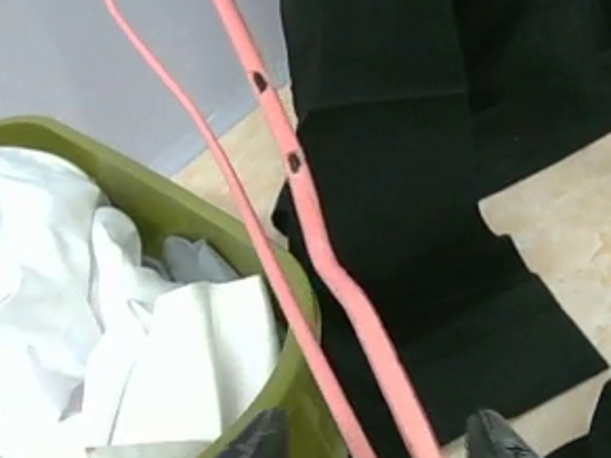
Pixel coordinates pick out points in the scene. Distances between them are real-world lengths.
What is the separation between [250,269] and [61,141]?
0.646ft

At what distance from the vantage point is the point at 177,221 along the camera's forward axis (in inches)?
16.80

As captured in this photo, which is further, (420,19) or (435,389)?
(435,389)

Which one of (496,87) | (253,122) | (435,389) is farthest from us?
(253,122)

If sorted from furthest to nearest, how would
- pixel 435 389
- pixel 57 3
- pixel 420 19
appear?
1. pixel 57 3
2. pixel 435 389
3. pixel 420 19

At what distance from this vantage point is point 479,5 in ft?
1.992

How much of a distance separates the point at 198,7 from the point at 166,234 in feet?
1.325

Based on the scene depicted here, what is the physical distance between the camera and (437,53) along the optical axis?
397 mm

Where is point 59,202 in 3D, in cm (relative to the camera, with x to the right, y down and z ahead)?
(-12.3, -1.2, 42.7)

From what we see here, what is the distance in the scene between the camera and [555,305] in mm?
489

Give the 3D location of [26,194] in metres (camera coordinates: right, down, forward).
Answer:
(-0.138, -0.016, 0.424)

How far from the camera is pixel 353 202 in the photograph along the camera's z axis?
476mm

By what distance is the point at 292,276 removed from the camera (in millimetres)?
335

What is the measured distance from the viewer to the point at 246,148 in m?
0.772

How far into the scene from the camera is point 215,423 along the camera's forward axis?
13.29 inches

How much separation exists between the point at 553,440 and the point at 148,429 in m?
0.215

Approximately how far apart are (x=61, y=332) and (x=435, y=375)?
0.209m

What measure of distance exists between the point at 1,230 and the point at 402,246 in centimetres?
21.1

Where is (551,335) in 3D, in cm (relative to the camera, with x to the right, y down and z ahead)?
(14.5, 6.2, 47.2)

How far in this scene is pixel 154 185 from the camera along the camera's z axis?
429 millimetres

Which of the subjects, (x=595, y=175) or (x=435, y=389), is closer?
(x=435, y=389)

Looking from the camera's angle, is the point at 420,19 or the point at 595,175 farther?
the point at 595,175

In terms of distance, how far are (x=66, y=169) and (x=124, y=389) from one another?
6.39 inches
